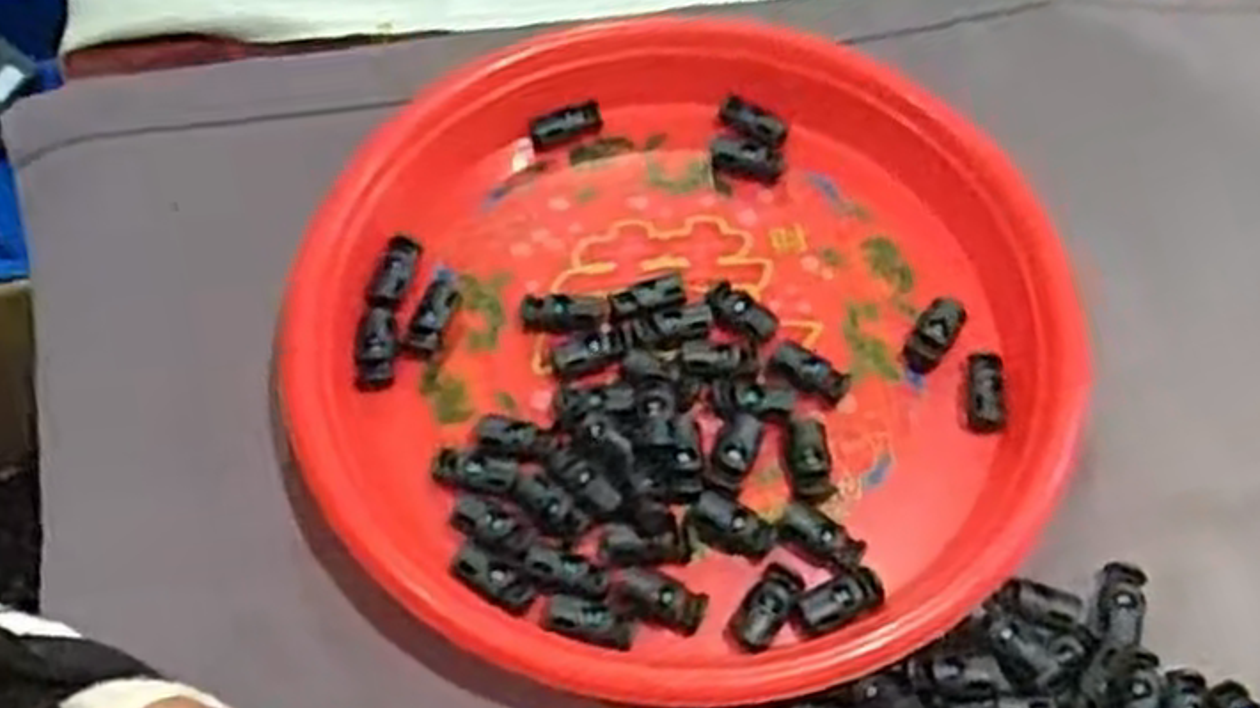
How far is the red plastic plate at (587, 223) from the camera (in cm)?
43.8
